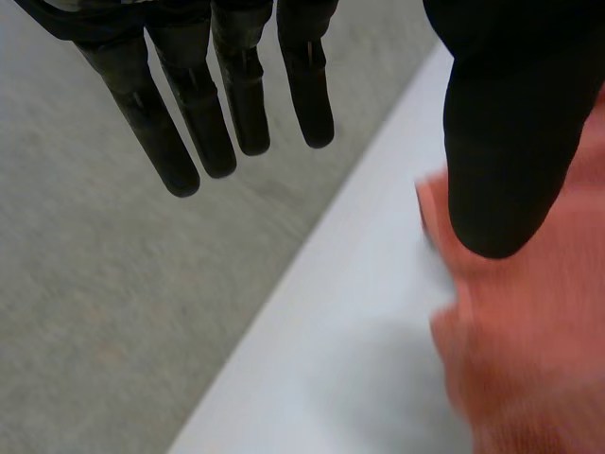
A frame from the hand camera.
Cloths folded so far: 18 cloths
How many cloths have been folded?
18 cloths have been folded so far.

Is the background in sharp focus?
No, it's blurry.

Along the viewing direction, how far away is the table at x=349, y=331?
36.9 cm

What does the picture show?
A black robotic hand is held above a white surface with a reddish-orange cloth on it, with a grey floor below.

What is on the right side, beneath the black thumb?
It is a reddish-orange piece of fabric.

